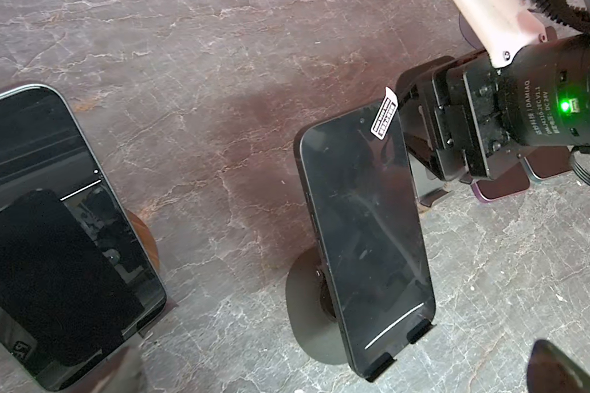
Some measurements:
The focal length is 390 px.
remaining gripper advance to the shiny phone	12 cm
the shiny phone left/right from fingers	Right: 2 cm
